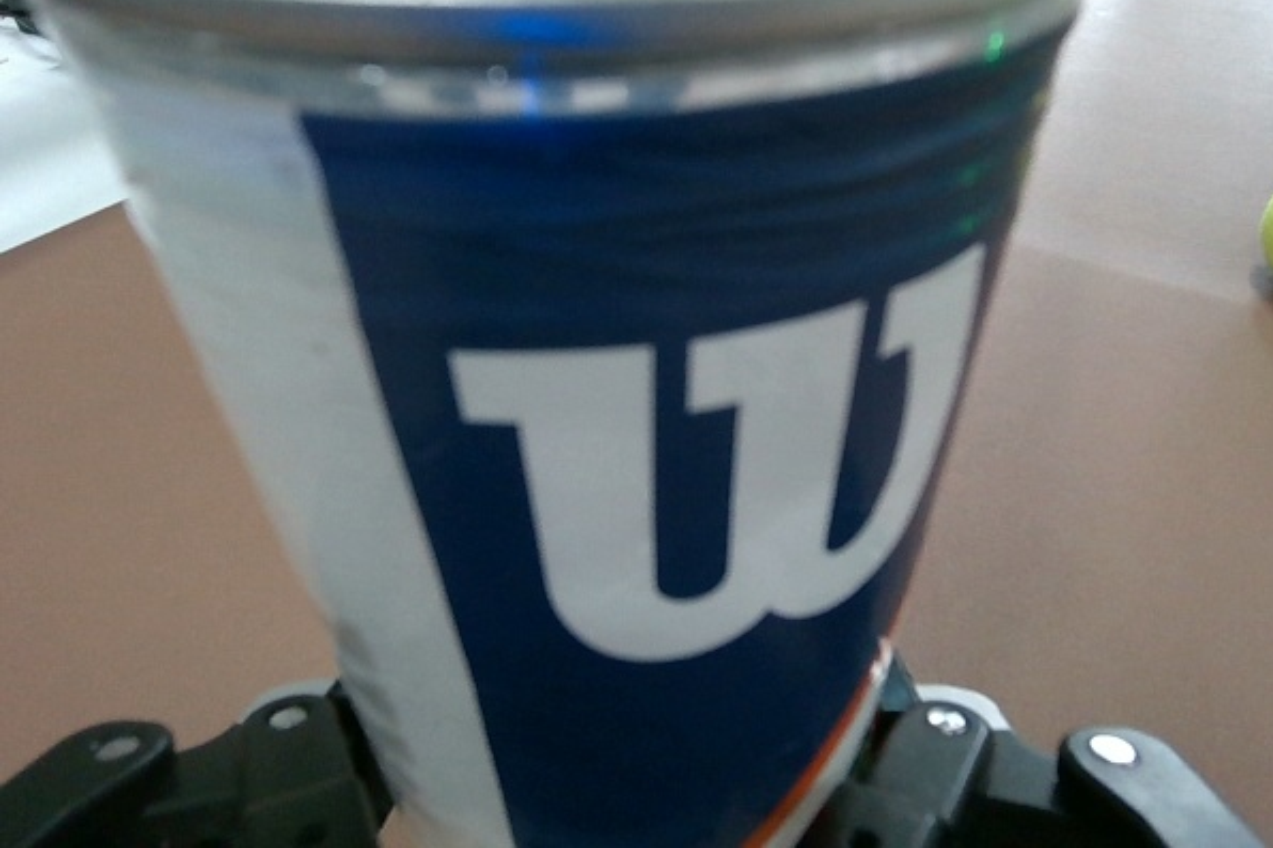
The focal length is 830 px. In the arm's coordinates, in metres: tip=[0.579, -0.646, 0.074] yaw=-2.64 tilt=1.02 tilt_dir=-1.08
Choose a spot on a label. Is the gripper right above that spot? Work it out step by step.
Label: at (641, 424)
Going straight down, the gripper lands at: (646, 820)
Error right in the image ≈ 0.005 m
Error up in the image ≈ -0.047 m, ignoring height (the point only appears above the landing spot because of the viewpoint)
Image right, in the arm's axes = (cos(yaw), sin(yaw)) = (cos(-2.64), sin(-2.64)) = (-0.877, -0.481)
Image up, in the arm's axes = (-sin(yaw), cos(yaw)) = (0.481, -0.877)
Move = error right * image right + error up * image up = 0.005 * (-0.877, -0.481) + (-0.047) * (0.481, -0.877) = (-0.027, 0.039) m
Goal = tip + move = (0.579, -0.646) + (-0.027, 0.039) = (0.552, -0.607) m
Length of the move = sqrt((-0.027)^2 + 0.039^2) = 0.047 m
Lined up (within 0.02 m)? 0.047 >= 0.02, so no
